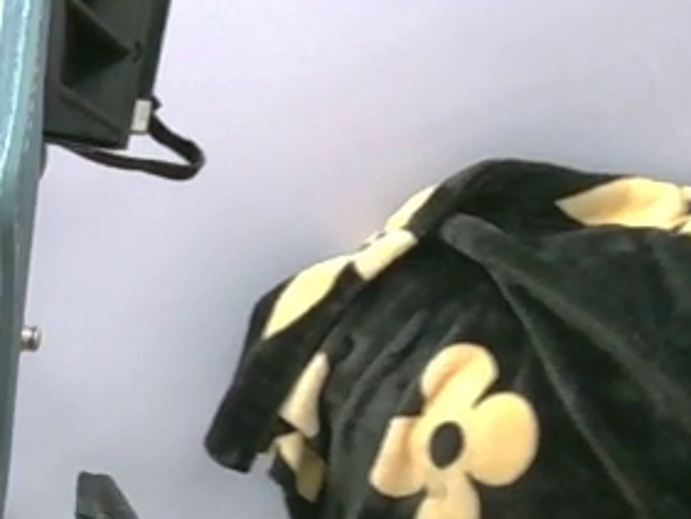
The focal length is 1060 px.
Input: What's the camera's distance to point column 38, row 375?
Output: 30.6 inches
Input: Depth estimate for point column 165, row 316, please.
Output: 29.8 inches
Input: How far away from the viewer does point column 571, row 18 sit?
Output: 27.0 inches
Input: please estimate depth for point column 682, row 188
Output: 27.7 inches
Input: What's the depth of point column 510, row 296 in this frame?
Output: 24.2 inches
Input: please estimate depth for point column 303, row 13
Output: 27.2 inches
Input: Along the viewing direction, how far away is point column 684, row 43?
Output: 27.1 inches
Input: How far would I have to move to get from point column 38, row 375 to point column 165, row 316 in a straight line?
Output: 4.5 inches
